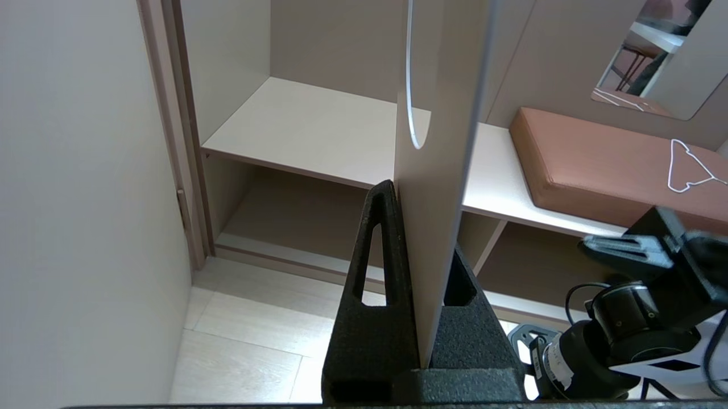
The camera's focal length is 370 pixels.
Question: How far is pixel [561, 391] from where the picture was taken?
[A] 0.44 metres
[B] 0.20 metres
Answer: A

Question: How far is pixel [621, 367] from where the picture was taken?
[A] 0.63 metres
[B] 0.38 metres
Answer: B

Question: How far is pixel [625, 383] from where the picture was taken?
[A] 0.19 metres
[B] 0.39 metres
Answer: B

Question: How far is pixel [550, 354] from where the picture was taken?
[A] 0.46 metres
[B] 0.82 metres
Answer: A

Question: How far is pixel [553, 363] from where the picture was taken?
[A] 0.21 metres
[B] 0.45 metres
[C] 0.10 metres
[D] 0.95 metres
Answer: B

